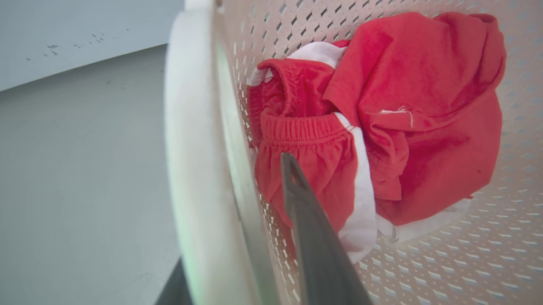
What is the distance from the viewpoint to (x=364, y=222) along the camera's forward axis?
0.145m

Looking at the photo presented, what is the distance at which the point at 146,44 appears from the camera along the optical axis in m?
0.258

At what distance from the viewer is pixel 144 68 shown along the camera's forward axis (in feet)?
0.843

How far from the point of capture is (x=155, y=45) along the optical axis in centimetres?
26.3

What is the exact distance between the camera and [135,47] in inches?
10.15

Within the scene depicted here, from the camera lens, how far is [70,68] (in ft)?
0.837

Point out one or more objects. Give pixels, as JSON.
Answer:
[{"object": "handle", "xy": [191, 148]}, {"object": "clothes", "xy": [416, 105]}]

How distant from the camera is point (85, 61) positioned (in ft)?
0.835
